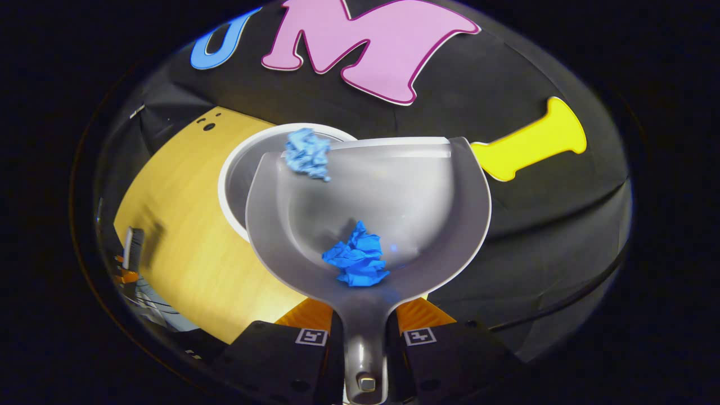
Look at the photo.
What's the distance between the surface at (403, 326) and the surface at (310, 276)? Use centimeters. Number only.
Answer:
8.0
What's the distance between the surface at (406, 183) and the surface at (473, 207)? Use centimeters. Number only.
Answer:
6.2
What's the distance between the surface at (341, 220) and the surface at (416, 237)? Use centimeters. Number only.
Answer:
6.6
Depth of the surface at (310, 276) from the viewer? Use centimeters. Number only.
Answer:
12.4
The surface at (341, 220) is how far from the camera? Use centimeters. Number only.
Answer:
15.5
